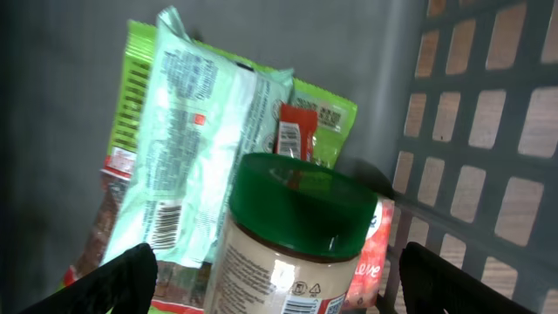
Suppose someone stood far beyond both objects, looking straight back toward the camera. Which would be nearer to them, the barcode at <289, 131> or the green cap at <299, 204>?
the barcode
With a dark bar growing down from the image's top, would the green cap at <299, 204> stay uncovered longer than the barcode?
yes
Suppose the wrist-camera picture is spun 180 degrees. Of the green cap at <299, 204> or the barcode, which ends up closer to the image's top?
the green cap
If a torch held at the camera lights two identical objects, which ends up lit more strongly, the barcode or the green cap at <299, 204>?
the green cap
